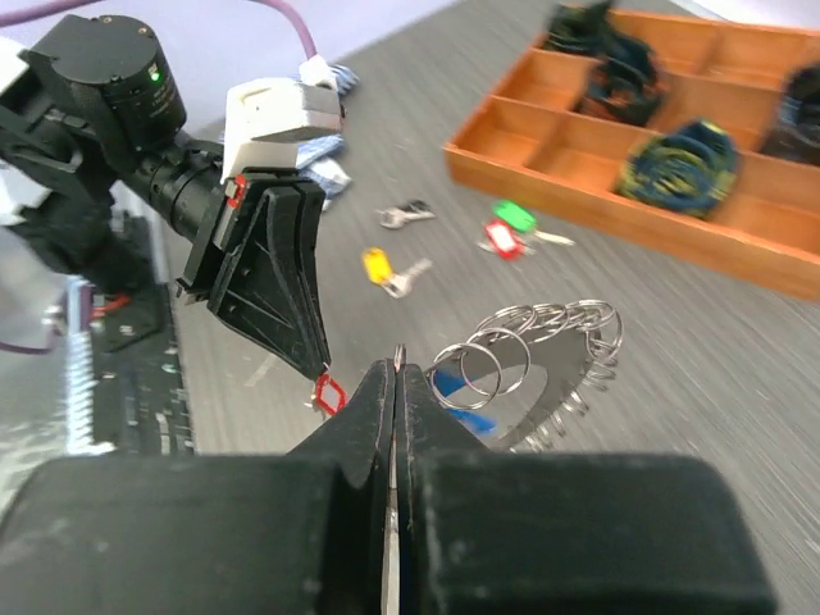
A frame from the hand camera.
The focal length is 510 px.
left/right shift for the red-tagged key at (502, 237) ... 10 centimeters to the right
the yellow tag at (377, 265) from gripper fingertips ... 38 centimeters
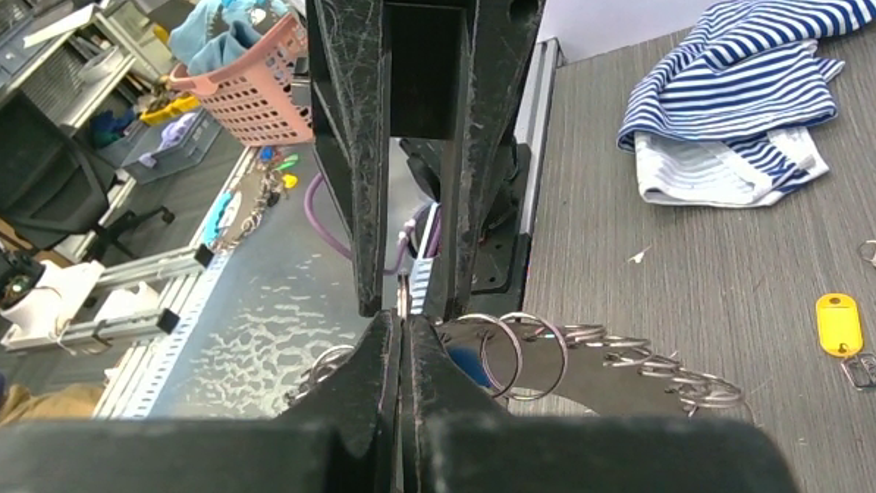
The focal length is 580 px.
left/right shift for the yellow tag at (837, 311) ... 28 centimeters to the right
